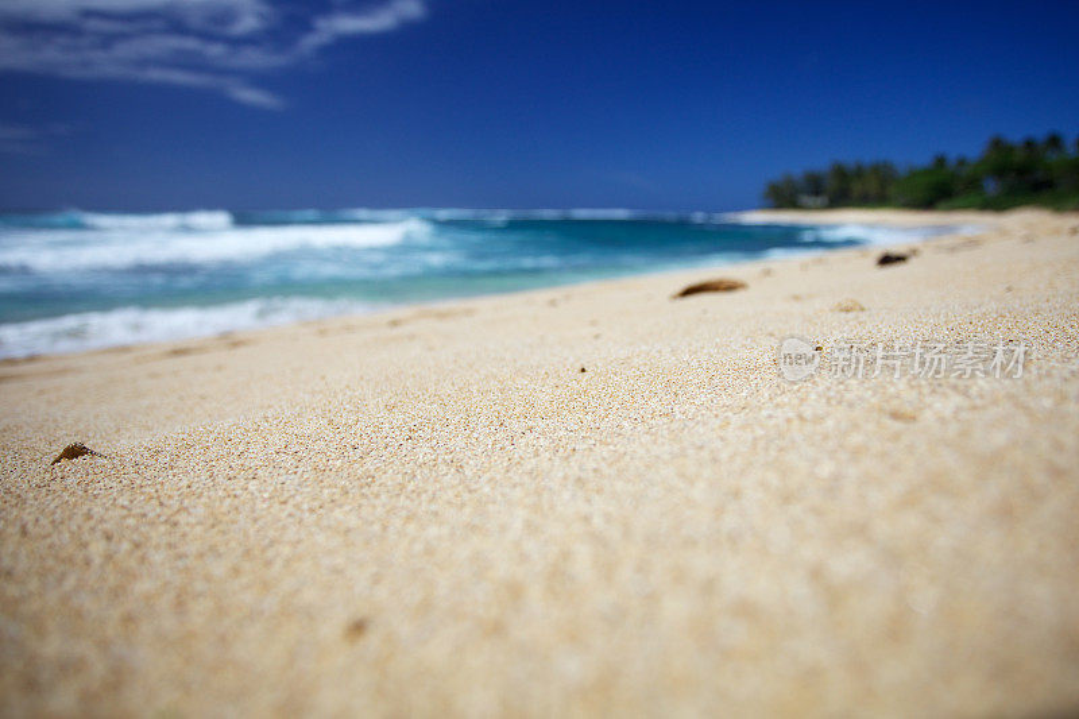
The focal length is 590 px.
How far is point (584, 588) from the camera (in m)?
0.186
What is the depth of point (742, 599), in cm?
17.8
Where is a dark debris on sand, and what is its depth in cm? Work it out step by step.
Pixel: (712, 286)
Opposite edges: (675, 296), (747, 285)
Apparent size = √((747 − 675)² + (296 − 285)²) = 73 px
Physical size ≈ 7.0 cm
Distance from the camera = focal length × physical size / apparent size = 590 × 7.0 / 73 = 56.6 cm
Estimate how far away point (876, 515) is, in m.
0.188
